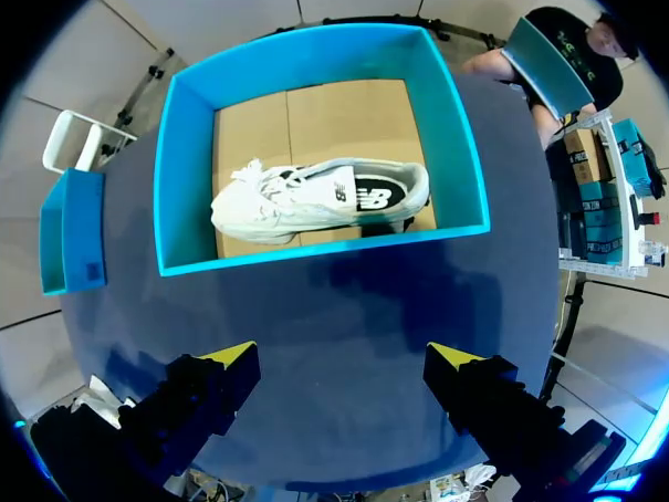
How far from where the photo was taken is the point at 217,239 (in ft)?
1.160

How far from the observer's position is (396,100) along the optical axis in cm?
33.1

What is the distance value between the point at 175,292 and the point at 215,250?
134 millimetres

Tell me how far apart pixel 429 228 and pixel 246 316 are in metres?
0.330

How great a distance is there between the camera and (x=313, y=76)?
0.311 metres

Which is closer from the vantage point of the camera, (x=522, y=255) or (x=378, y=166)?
(x=378, y=166)

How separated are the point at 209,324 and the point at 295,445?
12.45 inches

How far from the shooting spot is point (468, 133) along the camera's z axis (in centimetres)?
20.1

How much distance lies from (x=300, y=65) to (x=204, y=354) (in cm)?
53.5

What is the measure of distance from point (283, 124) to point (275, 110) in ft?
0.120

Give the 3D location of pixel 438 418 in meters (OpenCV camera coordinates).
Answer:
(0.210, 0.340, 0.349)

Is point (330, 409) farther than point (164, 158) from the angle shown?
Yes

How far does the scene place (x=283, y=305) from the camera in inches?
13.98

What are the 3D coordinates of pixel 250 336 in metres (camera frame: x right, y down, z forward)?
(-0.145, 0.145, 0.360)

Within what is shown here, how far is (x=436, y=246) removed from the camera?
34.0 cm

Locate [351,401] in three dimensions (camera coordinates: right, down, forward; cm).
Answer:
(2.8, 27.2, 35.6)

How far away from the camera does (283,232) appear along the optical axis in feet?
0.909

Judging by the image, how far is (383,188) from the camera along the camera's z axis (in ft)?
0.971

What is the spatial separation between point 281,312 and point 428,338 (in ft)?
0.808

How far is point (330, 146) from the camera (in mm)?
340
